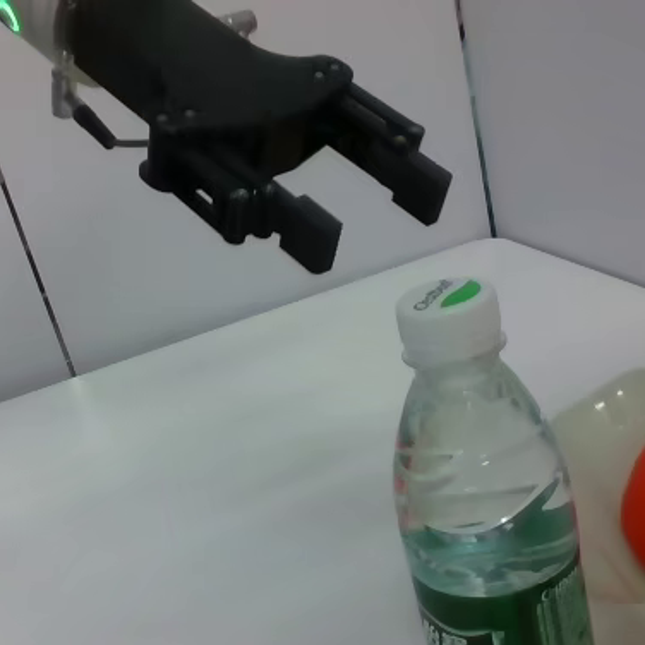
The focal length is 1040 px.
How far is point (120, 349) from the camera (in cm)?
89.3
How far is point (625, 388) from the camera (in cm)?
49.7
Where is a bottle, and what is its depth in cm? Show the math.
Pixel: (486, 513)
Endpoints: (403, 539), (573, 510)
Span in the image = sqrt((573 - 403)**2 + (539 - 510)**2) = 172 px
Real span ~ 5.7 cm
Depth = focal length * real span / span in the image = 1040 * 5.7 / 172 = 34.5 cm
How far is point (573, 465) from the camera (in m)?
0.48
